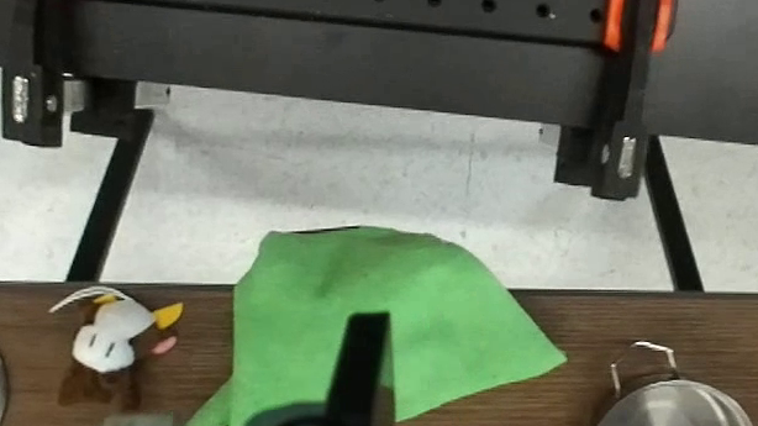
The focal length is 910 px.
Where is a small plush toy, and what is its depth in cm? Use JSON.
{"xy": [129, 332], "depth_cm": 48.5}
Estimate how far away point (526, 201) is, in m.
1.163
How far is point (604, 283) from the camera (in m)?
1.191
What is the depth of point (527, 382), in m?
0.527
